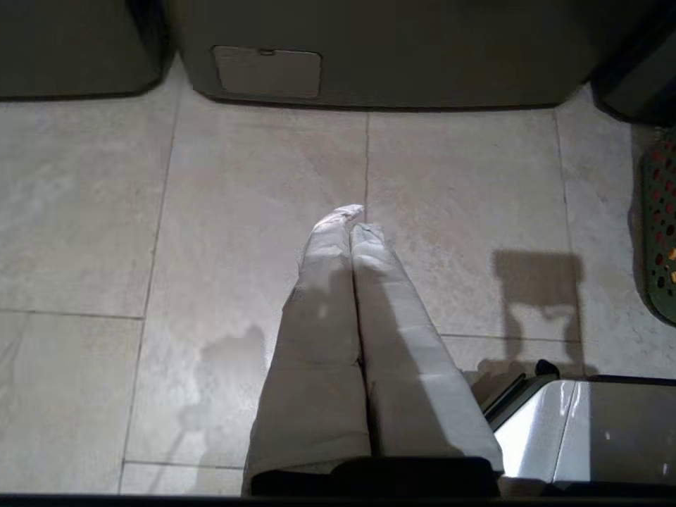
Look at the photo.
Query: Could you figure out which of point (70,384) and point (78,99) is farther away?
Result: point (78,99)
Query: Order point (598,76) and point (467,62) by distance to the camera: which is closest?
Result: point (467,62)
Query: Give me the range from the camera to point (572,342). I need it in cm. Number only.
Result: 71.7
